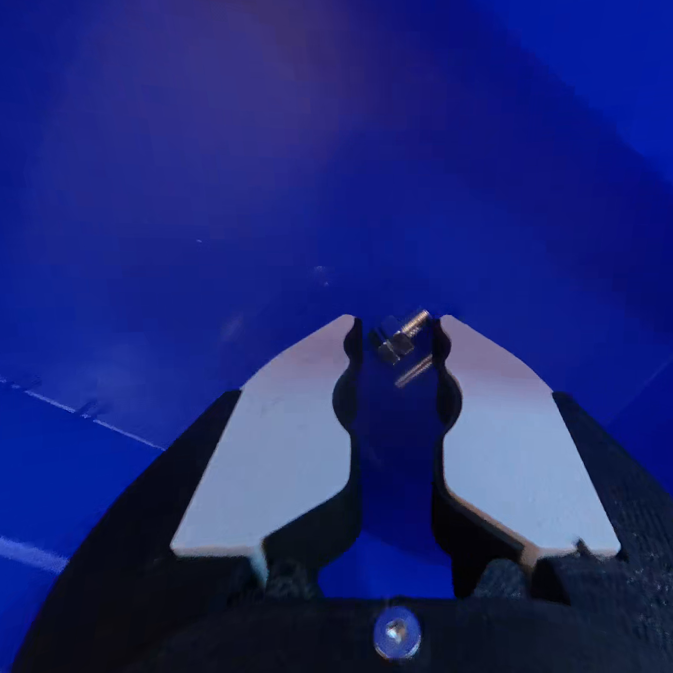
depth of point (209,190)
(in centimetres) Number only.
13.7

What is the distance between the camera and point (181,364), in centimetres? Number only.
16.0

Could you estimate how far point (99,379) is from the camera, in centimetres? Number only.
16.4

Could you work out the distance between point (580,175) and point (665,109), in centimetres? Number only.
2.9

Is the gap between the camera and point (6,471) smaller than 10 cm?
no

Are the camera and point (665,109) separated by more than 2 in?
yes

